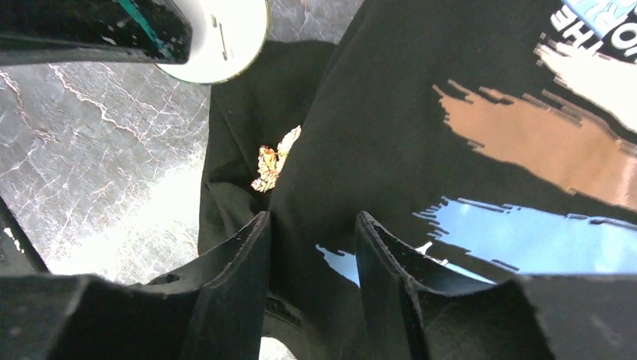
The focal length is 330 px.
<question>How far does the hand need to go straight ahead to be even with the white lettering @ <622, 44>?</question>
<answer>8.2 cm</answer>
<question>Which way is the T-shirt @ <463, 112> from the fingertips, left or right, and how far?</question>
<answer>Right: 7.4 cm</answer>
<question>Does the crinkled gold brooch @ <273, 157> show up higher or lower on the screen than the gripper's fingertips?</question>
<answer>Higher</answer>
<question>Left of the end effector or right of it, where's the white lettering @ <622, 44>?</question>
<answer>Right</answer>
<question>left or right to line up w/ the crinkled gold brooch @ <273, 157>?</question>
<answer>Left</answer>
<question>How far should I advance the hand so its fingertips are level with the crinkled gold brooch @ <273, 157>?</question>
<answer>3.7 cm</answer>
